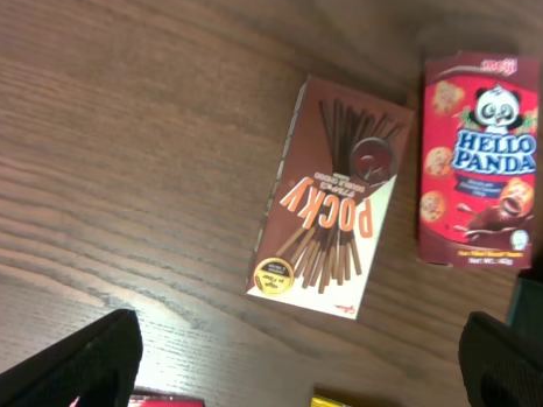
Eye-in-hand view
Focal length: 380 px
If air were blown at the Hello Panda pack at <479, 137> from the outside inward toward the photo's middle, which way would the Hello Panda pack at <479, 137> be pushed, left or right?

left

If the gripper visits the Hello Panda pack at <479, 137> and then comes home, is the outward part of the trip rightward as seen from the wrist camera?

yes

